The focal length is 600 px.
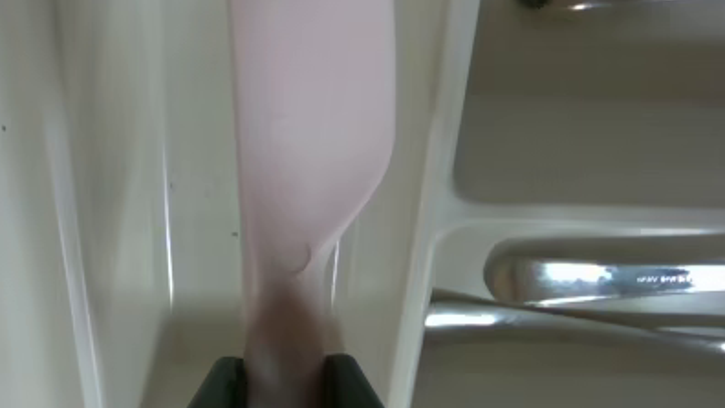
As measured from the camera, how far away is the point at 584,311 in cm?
21.1

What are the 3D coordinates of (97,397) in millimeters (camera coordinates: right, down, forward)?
(-96, 71, 208)

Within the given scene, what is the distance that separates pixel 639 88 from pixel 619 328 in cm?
8.5

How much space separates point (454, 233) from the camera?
193mm

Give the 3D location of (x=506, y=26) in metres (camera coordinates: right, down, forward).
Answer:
(0.038, -0.048, 0.163)

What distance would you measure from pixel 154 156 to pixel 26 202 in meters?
0.044

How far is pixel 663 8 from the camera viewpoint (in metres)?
0.165

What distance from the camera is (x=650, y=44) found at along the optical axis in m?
0.170

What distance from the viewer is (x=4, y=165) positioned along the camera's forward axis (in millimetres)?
165

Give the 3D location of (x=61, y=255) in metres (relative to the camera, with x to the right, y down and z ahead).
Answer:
(-0.096, 0.017, 0.181)

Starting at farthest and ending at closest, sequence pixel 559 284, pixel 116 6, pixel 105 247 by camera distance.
pixel 559 284 > pixel 105 247 > pixel 116 6

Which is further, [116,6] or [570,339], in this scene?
[570,339]

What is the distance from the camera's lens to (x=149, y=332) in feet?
0.644

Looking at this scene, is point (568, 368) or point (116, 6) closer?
point (116, 6)

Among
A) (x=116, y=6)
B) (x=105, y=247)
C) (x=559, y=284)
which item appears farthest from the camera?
(x=559, y=284)

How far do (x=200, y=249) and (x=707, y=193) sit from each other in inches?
6.23

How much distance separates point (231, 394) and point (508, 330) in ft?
0.493

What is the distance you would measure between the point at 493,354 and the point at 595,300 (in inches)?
1.50

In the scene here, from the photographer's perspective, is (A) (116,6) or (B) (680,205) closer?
(A) (116,6)

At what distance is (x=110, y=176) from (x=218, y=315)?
0.059 m

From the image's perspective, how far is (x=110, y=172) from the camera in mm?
170

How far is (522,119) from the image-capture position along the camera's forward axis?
0.578ft

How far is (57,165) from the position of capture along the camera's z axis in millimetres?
167
